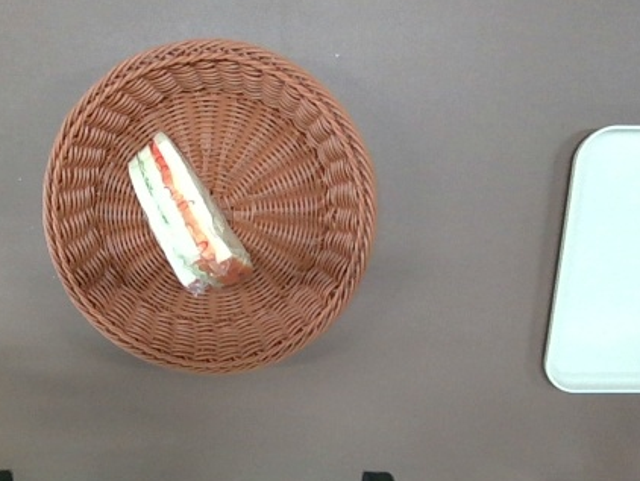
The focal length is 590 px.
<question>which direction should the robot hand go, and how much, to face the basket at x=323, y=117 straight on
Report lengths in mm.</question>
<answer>right 90 / up 143</answer>
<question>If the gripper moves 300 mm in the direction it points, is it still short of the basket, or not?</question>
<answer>Yes</answer>
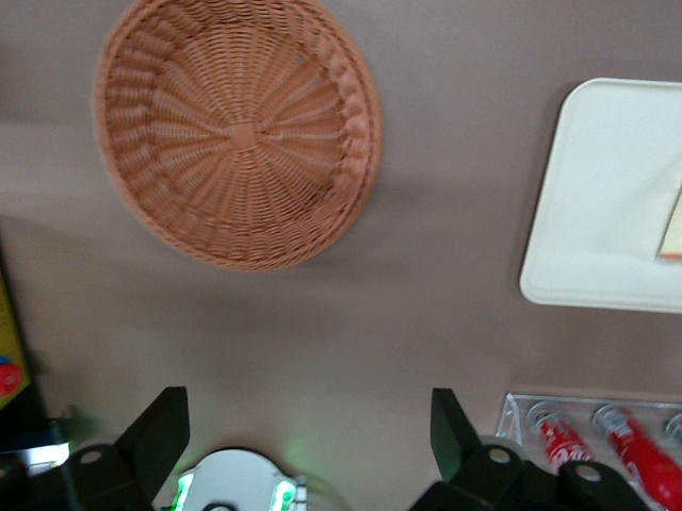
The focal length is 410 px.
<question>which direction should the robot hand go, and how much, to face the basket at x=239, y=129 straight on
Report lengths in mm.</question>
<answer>left 103 / up 148</answer>
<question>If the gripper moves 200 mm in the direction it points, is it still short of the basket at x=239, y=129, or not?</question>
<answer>Yes</answer>
